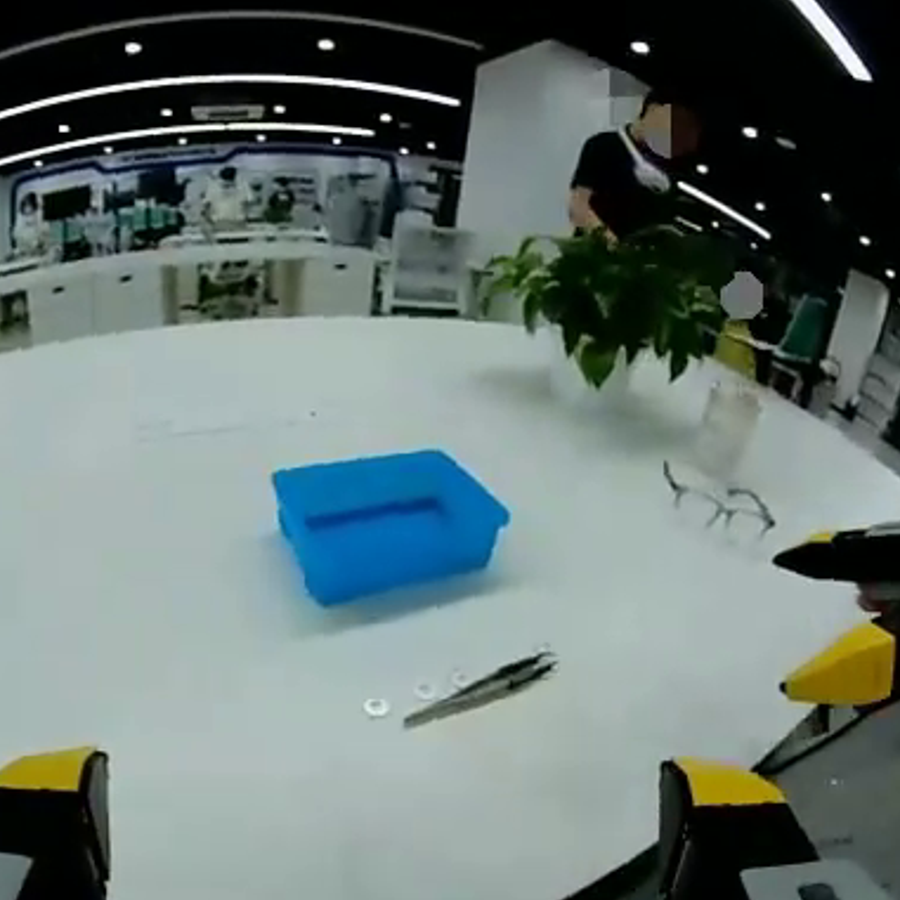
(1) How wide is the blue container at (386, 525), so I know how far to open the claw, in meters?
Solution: 0.165 meters.
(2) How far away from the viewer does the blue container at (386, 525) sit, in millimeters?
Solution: 421 millimeters.
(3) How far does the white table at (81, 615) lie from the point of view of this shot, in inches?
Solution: 12.1 inches.
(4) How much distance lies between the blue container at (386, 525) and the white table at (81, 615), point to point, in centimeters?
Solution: 25.6 centimeters.
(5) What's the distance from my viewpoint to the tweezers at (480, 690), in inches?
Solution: 11.7 inches.
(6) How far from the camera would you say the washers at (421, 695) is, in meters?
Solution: 0.293 meters.
